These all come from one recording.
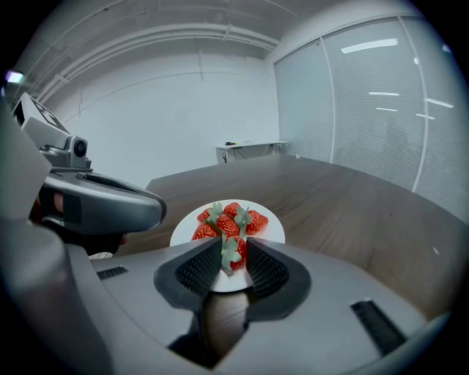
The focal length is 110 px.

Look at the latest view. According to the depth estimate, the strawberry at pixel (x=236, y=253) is 102 mm from the camera.
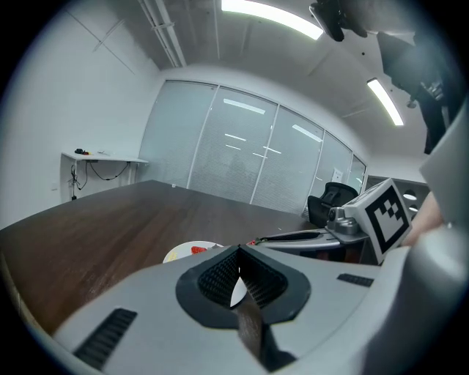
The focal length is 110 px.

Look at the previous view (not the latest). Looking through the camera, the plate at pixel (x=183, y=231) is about 143 mm away.
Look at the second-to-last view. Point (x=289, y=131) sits 1722 mm from the camera.
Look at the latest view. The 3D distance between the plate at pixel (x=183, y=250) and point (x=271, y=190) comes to 1752 mm.
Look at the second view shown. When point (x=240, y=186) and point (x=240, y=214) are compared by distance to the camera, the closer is point (x=240, y=214).
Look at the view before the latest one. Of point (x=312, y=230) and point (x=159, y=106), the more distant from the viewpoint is point (x=159, y=106).
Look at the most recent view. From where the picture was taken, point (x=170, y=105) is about 1447 mm away.
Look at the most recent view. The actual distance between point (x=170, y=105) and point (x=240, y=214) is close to 2109 mm.
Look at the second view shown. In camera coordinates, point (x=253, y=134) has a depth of 1637 mm.
